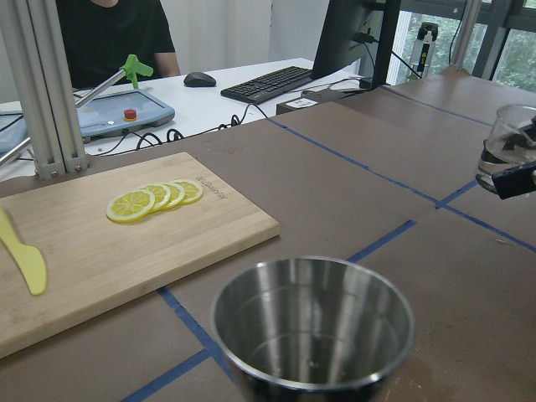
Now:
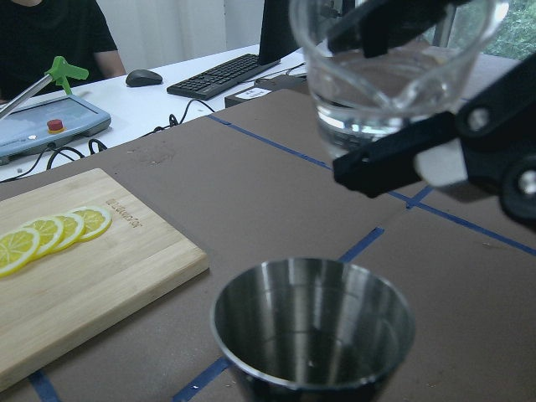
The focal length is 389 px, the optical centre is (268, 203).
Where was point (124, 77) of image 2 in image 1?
[181, 77]
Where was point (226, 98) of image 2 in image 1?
[278, 105]
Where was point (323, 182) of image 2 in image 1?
[366, 181]
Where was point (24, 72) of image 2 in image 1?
[93, 64]
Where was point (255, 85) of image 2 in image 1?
[303, 95]
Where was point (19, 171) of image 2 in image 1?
[99, 150]
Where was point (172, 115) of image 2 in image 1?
[234, 116]
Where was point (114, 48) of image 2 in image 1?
[172, 50]
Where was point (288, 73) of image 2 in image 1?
[330, 87]
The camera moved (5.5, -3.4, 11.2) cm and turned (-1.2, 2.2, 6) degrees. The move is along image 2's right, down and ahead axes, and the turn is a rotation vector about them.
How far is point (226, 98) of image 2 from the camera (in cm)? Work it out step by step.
Same point in image 1: (278, 105)
Lens distortion: small
Without the rotation = (278, 105) rotated by (1.2, -2.2, -6) degrees = (252, 97)
Shift in x = 252 - 226 = 26 px
Pixels from centre = 252 - 268 = -16 px
Depth = (focal length * move right - pixels from centre * move ahead) / shift = (389 * 5.5 - (-16) * 11.2) / 26 = (2139.5 - (-179.2)) / 26 = 2318.7 / 26 = 89.2 cm
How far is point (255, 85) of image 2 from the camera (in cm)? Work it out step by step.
Same point in image 1: (303, 95)
Lens distortion: small
Without the rotation = (303, 95) rotated by (1.2, -2.2, -6) degrees = (276, 84)
Shift in x = 276 - 255 = 21 px
Pixels from centre = 276 - 268 = 8 px
Depth = (focal length * move right - pixels from centre * move ahead) / shift = (389 * 5.5 - 8 * 11.2) / 21 = (2139.5 - 89.6) / 21 = 2049.9 / 21 = 97.6 cm
